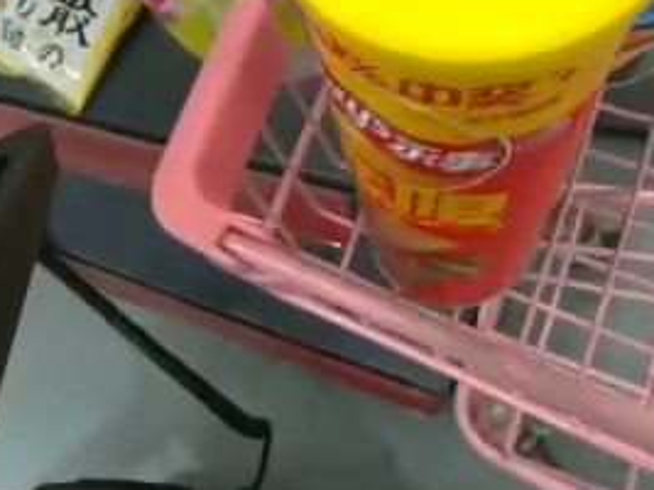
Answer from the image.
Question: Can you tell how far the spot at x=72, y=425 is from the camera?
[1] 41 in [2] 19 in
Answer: 1

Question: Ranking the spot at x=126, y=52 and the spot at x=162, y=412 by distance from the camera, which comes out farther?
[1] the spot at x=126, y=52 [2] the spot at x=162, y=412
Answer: 2

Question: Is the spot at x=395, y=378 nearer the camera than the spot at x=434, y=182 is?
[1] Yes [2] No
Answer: 2

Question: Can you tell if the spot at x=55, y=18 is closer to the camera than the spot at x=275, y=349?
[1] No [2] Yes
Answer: 2

